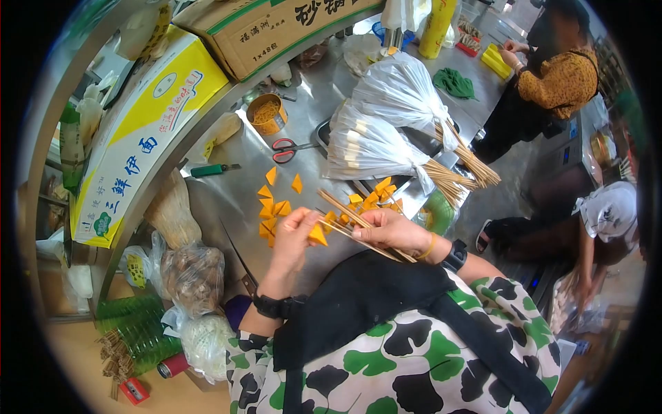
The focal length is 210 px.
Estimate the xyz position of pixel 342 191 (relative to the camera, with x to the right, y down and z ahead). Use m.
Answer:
(0.035, -0.032, 0.593)

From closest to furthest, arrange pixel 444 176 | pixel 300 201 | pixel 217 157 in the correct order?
pixel 444 176 < pixel 300 201 < pixel 217 157

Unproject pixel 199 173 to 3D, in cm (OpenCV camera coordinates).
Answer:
(-45.3, -10.2, 62.5)

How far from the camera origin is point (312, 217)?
0.346 meters

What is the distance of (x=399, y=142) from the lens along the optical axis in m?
0.446

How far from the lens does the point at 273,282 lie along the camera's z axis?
1.026 ft

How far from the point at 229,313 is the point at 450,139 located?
0.749 m

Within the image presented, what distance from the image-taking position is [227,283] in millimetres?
605

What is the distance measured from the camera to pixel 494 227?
1216 mm

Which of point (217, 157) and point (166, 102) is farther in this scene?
point (217, 157)

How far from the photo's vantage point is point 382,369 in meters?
0.146

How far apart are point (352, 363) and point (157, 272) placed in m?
0.665

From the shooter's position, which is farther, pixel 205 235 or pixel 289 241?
pixel 205 235

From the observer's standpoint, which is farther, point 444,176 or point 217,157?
point 217,157

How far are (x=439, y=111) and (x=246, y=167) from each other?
1.867ft

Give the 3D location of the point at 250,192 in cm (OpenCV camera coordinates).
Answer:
(-24.1, -2.9, 60.9)

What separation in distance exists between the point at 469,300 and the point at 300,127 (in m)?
0.623

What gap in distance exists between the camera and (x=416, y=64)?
1.248 ft

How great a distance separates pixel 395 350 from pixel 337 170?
0.407 metres

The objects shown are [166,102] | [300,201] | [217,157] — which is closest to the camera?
[166,102]

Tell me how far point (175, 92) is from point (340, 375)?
0.472 m

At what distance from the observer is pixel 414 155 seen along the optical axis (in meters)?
0.455

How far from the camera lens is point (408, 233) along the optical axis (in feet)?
0.992
